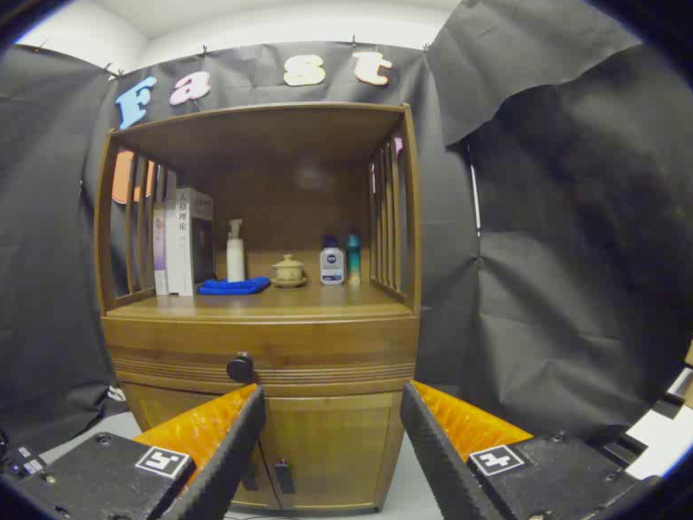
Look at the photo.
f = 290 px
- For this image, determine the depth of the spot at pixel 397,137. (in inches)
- 22.7 in.
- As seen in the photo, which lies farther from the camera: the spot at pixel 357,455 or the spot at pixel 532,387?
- The spot at pixel 532,387.
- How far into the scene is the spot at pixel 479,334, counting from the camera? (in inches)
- 37.4 in.
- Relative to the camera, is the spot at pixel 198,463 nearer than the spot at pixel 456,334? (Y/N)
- Y.
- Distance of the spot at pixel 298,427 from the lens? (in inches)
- 16.6 in.
